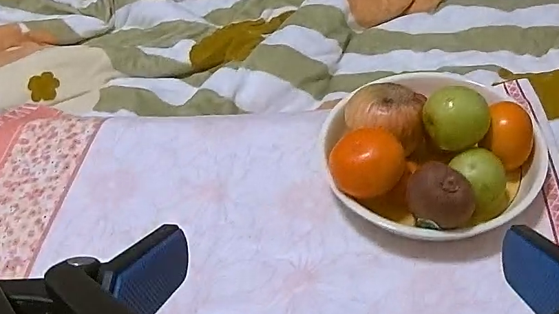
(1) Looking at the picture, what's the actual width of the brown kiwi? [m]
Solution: 0.052
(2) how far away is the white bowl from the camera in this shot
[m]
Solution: 0.401
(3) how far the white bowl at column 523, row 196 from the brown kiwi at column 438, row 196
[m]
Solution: 0.094
